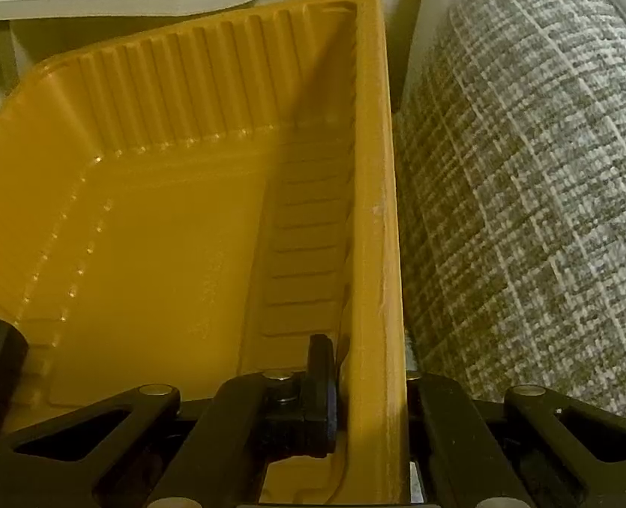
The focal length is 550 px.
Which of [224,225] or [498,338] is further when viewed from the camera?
[224,225]

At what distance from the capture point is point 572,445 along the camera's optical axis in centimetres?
6.6

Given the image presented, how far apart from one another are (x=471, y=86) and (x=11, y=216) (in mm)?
213

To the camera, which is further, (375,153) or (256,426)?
(375,153)

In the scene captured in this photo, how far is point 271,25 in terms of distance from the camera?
9.38 inches

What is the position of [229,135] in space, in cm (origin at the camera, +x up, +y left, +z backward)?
(5.8, 4.2, -27.0)

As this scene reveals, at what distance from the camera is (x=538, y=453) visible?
6.9 centimetres

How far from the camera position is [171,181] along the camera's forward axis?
25.7cm

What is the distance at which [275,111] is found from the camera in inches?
10.32

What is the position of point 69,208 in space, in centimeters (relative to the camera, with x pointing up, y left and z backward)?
(2.1, 11.9, -25.5)

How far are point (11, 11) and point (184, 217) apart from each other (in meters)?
0.175

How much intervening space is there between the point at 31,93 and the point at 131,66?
0.053m

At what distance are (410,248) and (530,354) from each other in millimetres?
88

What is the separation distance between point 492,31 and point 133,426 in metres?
0.227

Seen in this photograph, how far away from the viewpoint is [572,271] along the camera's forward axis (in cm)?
18.0

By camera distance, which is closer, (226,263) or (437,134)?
(226,263)

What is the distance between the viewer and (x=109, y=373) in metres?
0.190

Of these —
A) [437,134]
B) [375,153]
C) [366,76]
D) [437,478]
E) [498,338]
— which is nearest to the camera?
[437,478]

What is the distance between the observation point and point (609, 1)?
0.214m

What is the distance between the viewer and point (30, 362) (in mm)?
196

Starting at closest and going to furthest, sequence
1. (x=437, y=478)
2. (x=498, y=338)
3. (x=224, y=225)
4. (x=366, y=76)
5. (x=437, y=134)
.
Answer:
(x=437, y=478) → (x=366, y=76) → (x=498, y=338) → (x=224, y=225) → (x=437, y=134)

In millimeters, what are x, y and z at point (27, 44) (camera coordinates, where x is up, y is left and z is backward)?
(126, 179, -297)

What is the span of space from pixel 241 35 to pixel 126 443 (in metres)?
0.213
